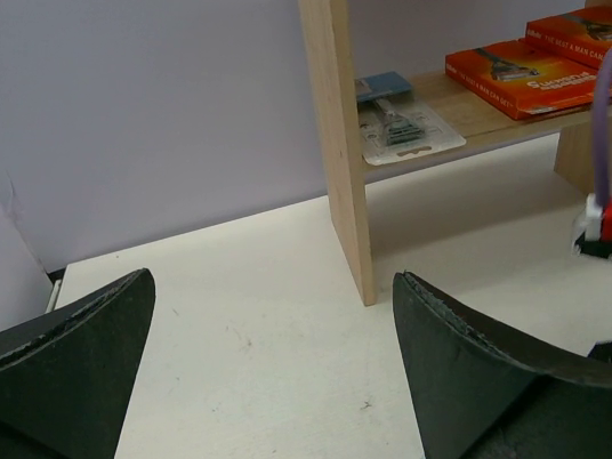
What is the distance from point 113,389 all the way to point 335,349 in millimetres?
450

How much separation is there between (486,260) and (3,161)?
0.712 m

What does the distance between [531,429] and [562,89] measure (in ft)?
1.624

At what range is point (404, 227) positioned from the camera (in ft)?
2.306

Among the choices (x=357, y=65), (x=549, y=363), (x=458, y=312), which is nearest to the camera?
(x=549, y=363)

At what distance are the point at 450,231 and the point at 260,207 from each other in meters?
0.322

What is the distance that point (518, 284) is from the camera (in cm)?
57.7

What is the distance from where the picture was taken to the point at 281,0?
61.1 centimetres

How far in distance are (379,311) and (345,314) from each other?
4.4cm

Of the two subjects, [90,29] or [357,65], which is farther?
[357,65]

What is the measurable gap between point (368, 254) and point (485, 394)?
45.7cm

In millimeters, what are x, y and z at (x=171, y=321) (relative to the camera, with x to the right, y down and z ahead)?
(-188, 129, 622)

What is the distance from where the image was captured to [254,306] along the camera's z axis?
621 millimetres

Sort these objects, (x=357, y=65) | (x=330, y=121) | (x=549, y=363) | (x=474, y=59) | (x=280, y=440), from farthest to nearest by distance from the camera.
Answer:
(x=357, y=65) → (x=474, y=59) → (x=330, y=121) → (x=280, y=440) → (x=549, y=363)

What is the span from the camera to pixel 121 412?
0.120m

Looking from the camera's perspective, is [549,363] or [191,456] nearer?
[549,363]

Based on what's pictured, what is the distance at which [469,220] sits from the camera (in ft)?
2.268

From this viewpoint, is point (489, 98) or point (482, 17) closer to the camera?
point (489, 98)

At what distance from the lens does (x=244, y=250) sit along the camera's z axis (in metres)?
0.721

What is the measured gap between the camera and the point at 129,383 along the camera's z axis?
4.94 inches

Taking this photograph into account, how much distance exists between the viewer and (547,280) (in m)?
0.576

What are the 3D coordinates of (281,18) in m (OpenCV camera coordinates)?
(-0.035, -0.295, 0.625)

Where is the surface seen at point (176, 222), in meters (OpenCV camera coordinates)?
(-0.226, -0.013, 0.775)
